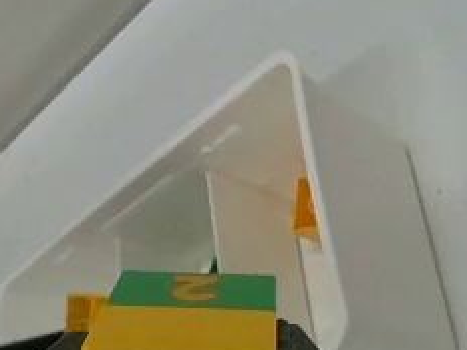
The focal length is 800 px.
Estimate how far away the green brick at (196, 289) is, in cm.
15.6
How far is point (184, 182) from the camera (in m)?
0.423
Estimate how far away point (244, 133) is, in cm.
39.1
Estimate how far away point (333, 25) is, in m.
0.468
